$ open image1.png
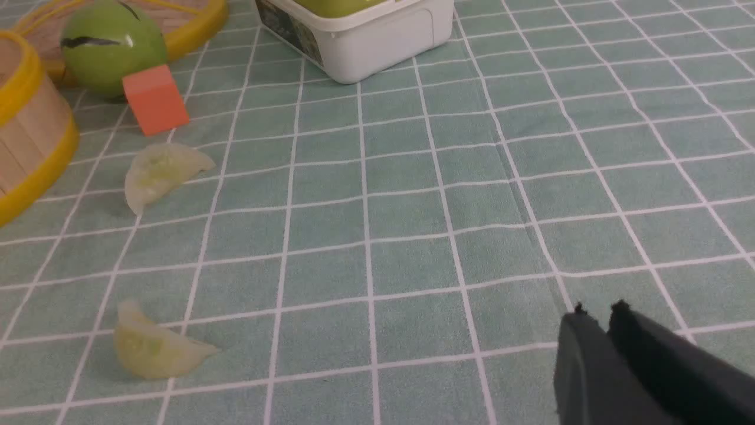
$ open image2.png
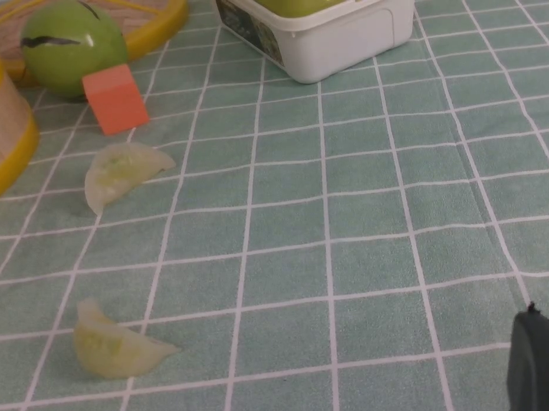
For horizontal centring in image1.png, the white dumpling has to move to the right.
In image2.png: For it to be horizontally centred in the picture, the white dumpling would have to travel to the right.
